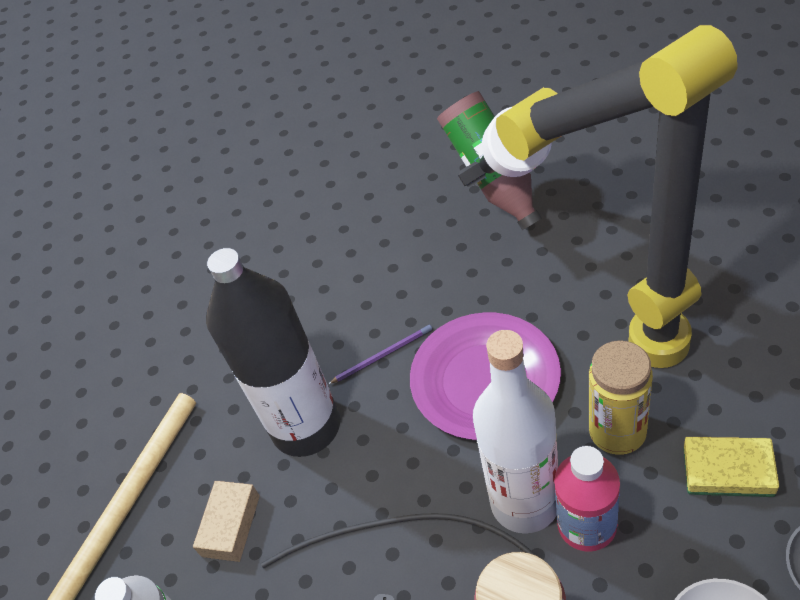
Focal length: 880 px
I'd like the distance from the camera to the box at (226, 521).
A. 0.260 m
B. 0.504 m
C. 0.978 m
C
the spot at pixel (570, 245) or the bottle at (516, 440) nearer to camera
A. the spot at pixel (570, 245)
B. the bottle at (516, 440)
B
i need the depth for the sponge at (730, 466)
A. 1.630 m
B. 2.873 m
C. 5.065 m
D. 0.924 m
D
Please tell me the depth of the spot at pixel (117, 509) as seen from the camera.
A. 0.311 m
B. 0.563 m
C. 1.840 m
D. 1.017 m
D
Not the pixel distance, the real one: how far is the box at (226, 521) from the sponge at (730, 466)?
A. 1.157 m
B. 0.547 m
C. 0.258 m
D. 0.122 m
B
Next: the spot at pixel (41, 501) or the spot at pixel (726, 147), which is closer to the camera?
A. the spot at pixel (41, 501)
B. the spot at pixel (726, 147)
A
